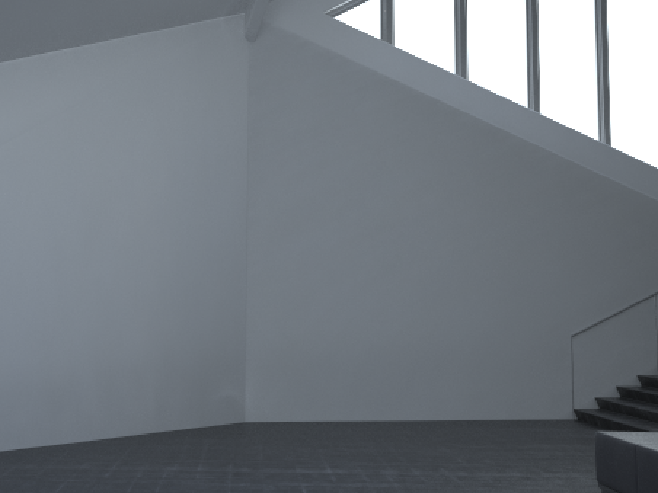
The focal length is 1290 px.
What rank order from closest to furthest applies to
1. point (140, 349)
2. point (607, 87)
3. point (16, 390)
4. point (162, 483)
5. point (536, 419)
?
point (162, 483), point (16, 390), point (140, 349), point (536, 419), point (607, 87)

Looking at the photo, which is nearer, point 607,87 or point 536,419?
point 536,419

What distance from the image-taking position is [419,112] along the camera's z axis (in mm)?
19970

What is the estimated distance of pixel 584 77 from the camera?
71.1 ft

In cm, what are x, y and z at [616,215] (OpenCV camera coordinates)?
(455, -51, 2104)

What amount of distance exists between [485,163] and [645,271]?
3.20 meters

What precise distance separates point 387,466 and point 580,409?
24.5ft

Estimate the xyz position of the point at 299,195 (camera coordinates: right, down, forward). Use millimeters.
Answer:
(-448, -760, 19230)

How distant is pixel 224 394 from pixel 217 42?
16.4ft

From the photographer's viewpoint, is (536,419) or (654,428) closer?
(654,428)

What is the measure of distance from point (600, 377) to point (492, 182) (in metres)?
3.47

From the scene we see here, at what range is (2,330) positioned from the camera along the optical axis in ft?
46.7

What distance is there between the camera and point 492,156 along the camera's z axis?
66.7ft

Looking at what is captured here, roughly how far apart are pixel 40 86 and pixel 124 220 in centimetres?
219

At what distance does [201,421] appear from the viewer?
17.8 metres

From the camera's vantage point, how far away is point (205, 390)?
17.9 m

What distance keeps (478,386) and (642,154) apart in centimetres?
507

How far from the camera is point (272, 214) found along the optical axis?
19.1 meters

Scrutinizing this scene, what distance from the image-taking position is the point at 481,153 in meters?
20.3

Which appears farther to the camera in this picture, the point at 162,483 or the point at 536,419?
the point at 536,419

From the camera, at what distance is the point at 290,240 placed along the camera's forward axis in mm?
19147

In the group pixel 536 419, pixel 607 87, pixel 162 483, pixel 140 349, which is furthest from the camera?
pixel 607 87

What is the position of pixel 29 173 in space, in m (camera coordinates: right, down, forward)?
(-3.45, -0.83, 14.66)
